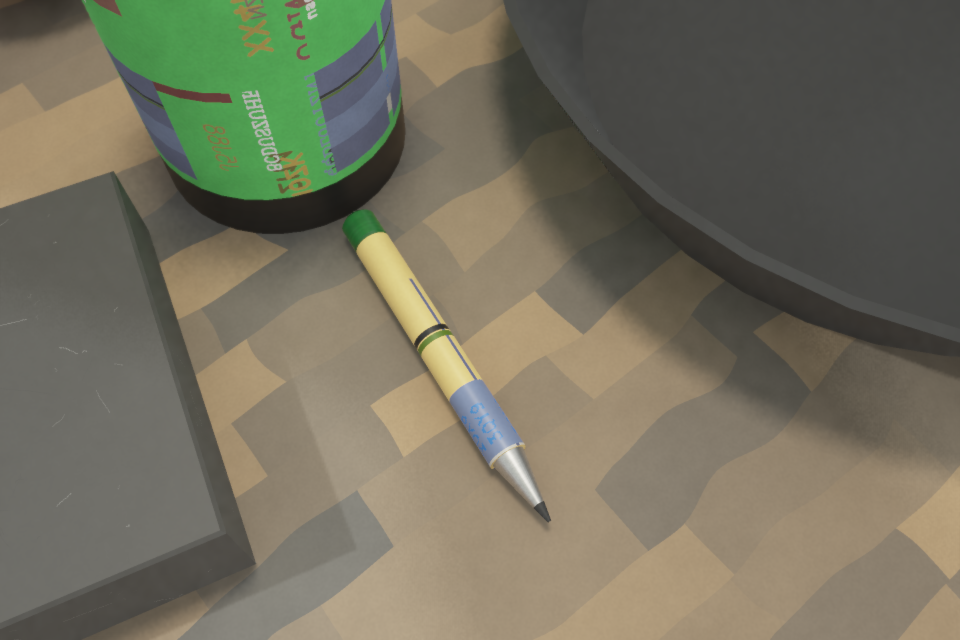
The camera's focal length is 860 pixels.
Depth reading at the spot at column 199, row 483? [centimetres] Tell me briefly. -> The spot at column 199, row 483 sits about 16.6 centimeters away.
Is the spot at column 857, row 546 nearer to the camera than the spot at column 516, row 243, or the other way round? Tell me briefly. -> Pretty sure it's the spot at column 857, row 546.
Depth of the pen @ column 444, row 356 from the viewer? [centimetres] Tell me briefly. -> Approximately 19.8 centimeters.
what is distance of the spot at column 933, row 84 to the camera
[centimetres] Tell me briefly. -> I'd say 24.5 centimeters.
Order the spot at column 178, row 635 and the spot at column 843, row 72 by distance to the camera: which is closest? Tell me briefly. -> That's the spot at column 178, row 635.
